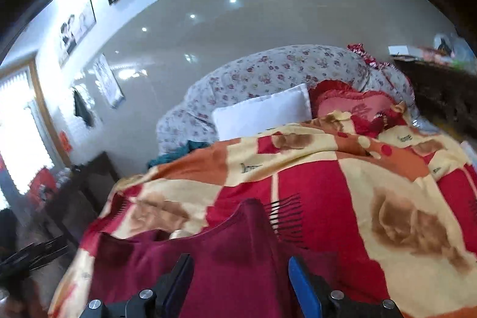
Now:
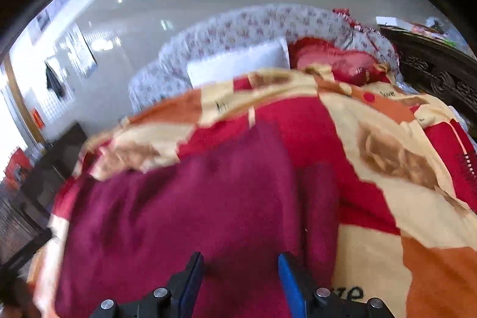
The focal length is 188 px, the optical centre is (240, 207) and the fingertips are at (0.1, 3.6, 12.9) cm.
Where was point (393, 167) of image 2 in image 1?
[402, 236]
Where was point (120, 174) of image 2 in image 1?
[148, 235]
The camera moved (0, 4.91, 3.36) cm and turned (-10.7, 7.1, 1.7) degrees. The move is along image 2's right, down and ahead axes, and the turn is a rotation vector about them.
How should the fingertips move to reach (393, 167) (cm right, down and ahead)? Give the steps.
In image 1: (402, 236)
Lens distortion: too large to triangulate
Estimated depth ≈ 18.4 cm
Right of the camera ≈ 20.3 cm
Down from the camera ≈ -5.3 cm
From the fingertips = (right, down, depth) - fingertips = (20.3, -5.3, 18.4) - (0.1, 3.6, 12.9) = (20.2, -8.9, 5.5) cm
Would the fingertips close on that exact spot? no
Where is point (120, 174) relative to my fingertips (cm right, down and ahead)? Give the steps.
In image 1: (148, 235)
Lens distortion: too large to triangulate
Estimated depth ≈ 22.5 cm
Right of the camera ≈ -17.1 cm
Down from the camera ≈ -4.7 cm
From the fingertips = (right, down, depth) - fingertips = (-17.1, -4.7, 22.5) - (0.1, 3.6, 12.9) = (-17.2, -8.3, 9.6) cm
Would the fingertips close on that exact spot? no
